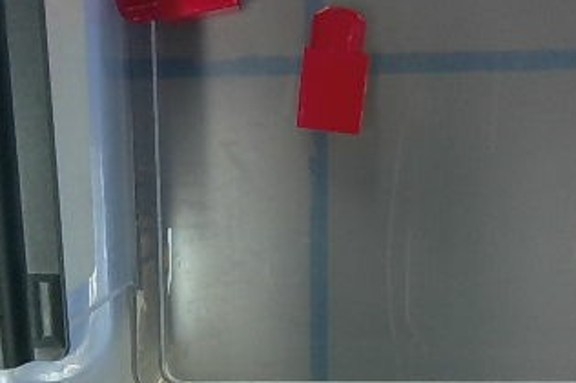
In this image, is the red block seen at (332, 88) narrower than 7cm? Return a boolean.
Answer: True
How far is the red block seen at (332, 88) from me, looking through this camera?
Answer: Close to 39.6cm.
